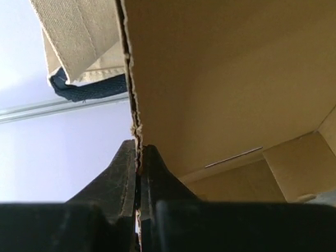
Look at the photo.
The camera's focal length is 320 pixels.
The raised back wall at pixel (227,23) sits 14.4 centimeters from the camera.
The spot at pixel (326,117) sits 30.9 centimeters from the camera.
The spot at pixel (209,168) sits 30.9 centimeters from the camera.
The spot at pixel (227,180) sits 33.3 centimeters from the camera.
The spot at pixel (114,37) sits 21.4 centimeters from the camera.
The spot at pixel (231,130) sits 25.1 centimeters from the camera.
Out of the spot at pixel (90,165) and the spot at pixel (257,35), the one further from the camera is the spot at pixel (90,165).
